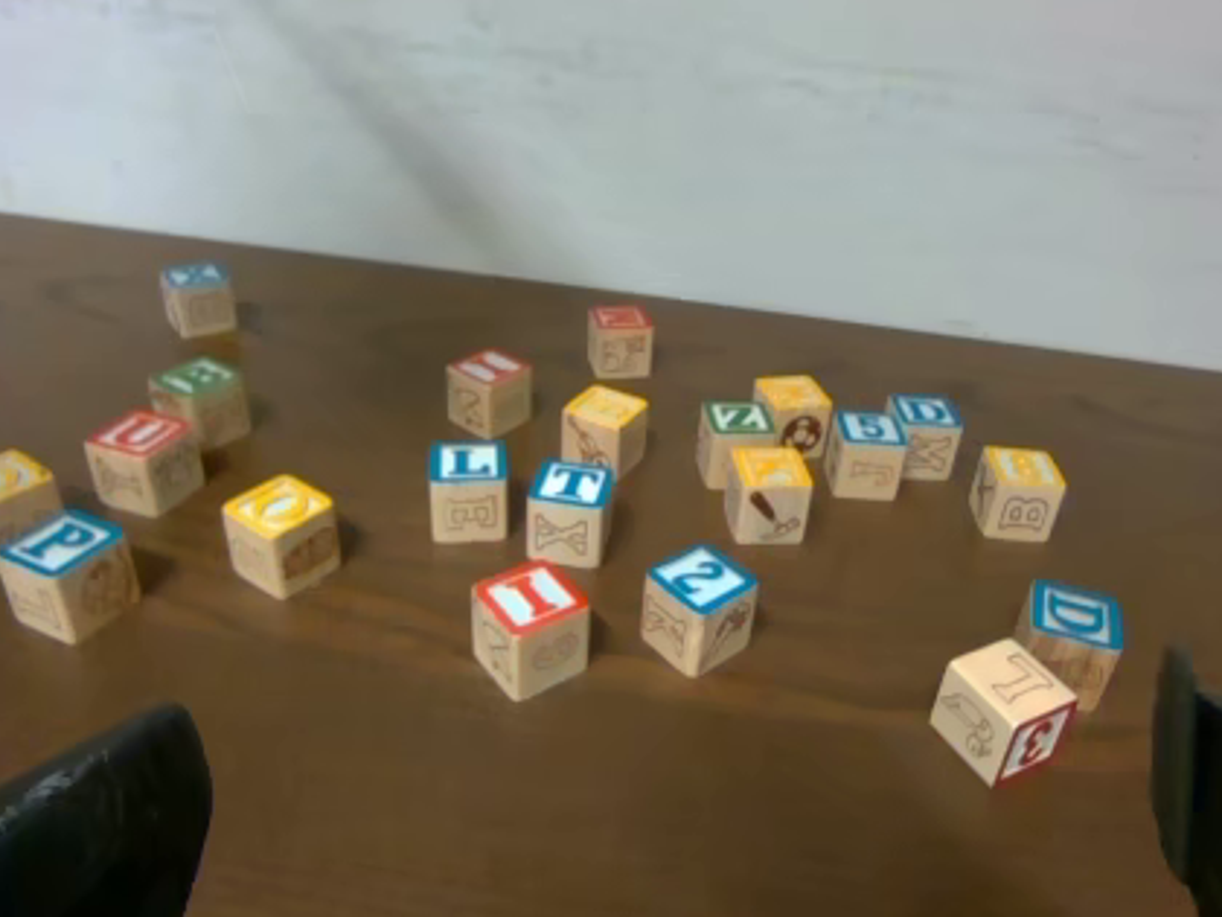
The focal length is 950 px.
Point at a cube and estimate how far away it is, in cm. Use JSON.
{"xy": [1008, 703], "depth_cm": 29.8}
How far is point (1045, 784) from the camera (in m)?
0.308
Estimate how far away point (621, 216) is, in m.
0.599
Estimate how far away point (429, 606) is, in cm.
35.4
